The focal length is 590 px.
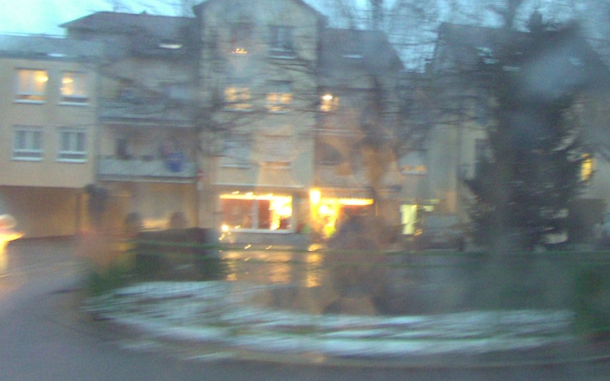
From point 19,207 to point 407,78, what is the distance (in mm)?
27179

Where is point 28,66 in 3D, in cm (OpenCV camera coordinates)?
(-1344, -583, 3058)

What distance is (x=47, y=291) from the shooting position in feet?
33.4

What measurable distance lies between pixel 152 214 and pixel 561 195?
21624mm

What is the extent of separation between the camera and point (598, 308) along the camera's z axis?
20.6ft

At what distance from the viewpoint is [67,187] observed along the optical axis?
36265mm

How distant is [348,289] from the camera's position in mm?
8757

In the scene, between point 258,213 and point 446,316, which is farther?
point 258,213

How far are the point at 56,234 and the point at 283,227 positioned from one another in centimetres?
1388

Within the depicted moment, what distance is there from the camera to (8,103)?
30.4 metres

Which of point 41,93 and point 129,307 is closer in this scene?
point 129,307

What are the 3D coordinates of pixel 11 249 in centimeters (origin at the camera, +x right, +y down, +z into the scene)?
(-601, 117, 1282)

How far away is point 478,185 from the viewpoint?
730 inches

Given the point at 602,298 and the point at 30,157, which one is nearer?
the point at 602,298

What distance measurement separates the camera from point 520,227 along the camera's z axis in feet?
59.1

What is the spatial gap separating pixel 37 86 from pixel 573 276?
29737 millimetres

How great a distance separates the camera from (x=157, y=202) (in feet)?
105

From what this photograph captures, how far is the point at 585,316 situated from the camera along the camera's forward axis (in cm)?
637

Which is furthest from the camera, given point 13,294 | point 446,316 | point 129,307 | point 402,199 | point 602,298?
point 402,199

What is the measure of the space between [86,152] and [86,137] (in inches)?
27.4

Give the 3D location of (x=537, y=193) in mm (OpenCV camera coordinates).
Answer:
(6953, 102, 17118)

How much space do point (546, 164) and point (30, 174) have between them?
80.0 ft

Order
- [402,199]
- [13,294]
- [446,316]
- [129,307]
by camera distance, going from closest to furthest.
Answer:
[446,316]
[129,307]
[13,294]
[402,199]
